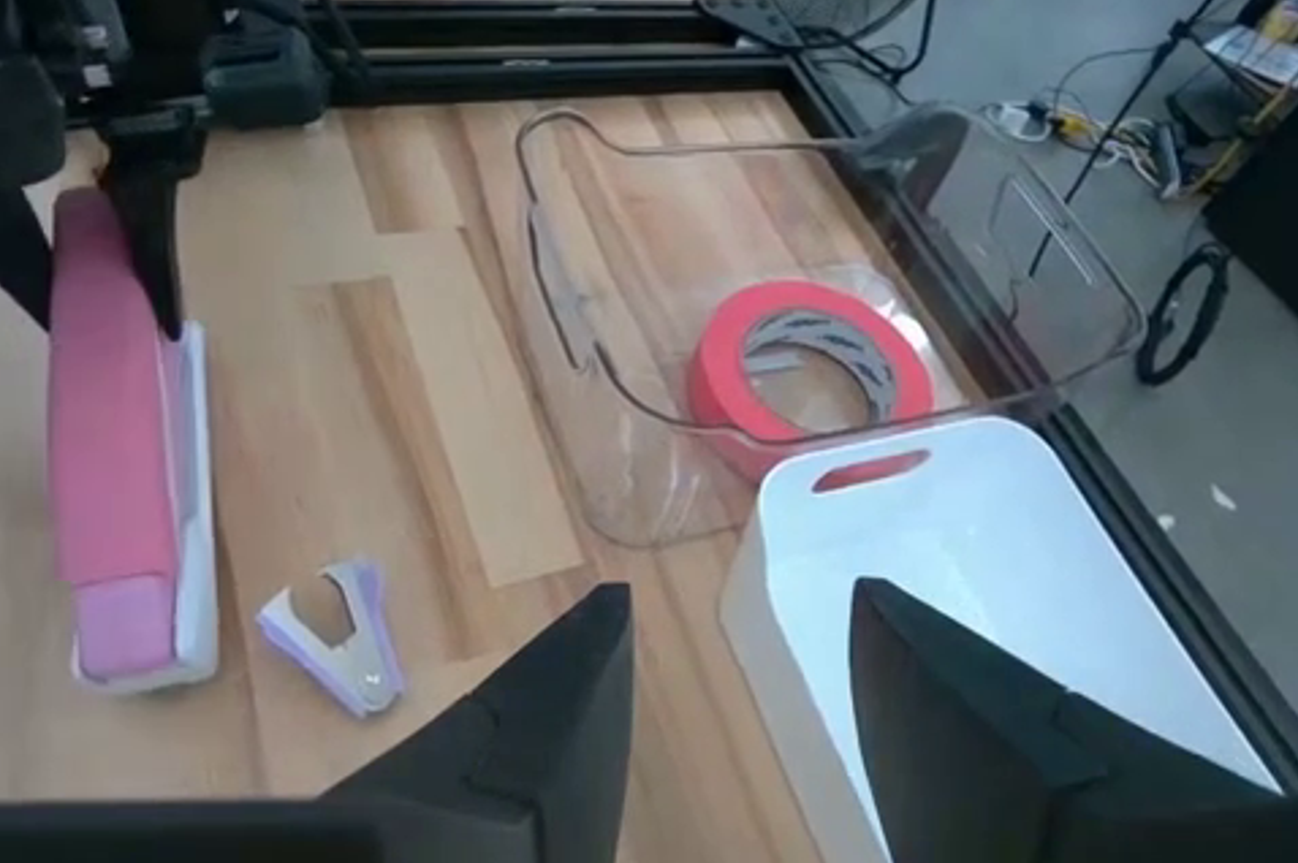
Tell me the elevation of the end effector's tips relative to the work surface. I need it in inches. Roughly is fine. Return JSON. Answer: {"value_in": 9}
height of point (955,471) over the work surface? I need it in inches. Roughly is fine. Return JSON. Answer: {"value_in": 2}
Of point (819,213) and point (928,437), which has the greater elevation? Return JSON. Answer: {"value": "point (928,437)"}
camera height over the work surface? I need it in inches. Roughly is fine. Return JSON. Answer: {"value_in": 13}
